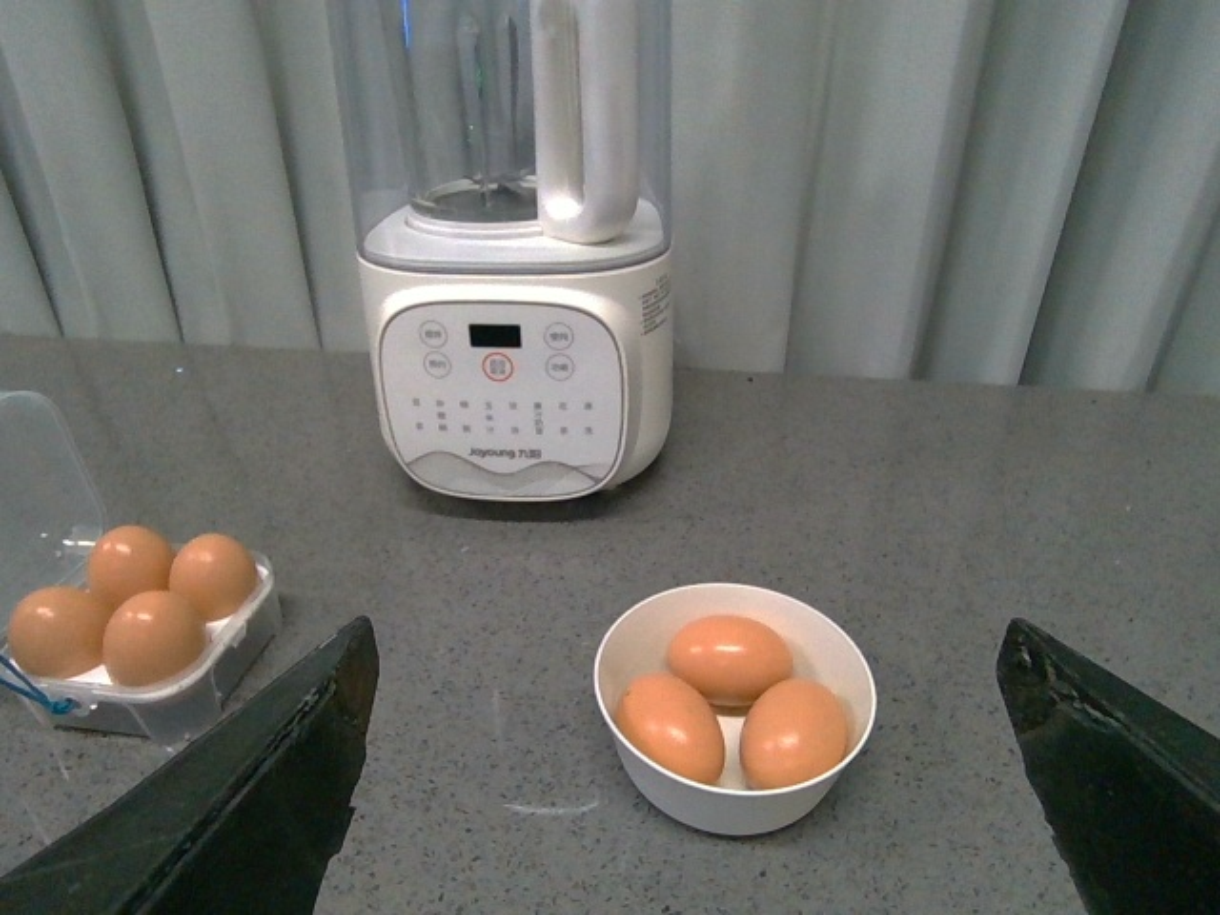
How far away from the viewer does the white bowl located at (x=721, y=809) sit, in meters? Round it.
0.29 meters
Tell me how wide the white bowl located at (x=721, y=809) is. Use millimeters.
117 millimeters
